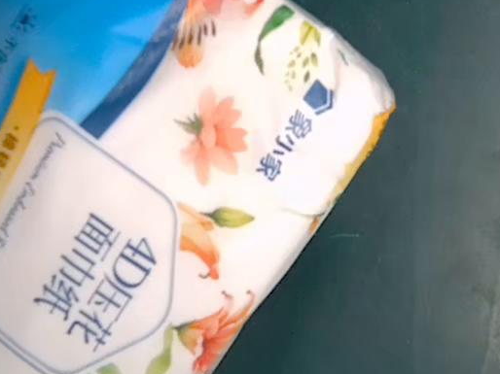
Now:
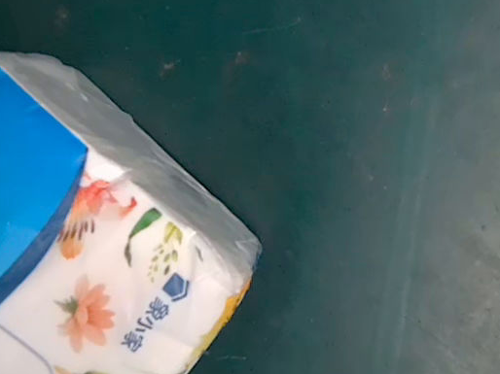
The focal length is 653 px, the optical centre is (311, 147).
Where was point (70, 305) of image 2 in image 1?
[193, 124]
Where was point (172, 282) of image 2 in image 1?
[314, 91]
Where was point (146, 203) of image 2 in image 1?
[274, 0]
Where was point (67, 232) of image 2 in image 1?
[183, 37]
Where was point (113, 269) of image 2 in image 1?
[242, 78]
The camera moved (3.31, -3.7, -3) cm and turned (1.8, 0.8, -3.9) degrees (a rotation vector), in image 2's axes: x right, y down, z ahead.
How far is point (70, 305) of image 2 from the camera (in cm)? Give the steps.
In image 1: (193, 124)
Lens distortion: small, but non-square pixels can throw off triangulation
Depth by eye ≈ 15.6 cm
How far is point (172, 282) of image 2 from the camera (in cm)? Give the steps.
In image 1: (314, 91)
Lens distortion: small, but non-square pixels can throw off triangulation
Depth by eye ≈ 15.9 cm
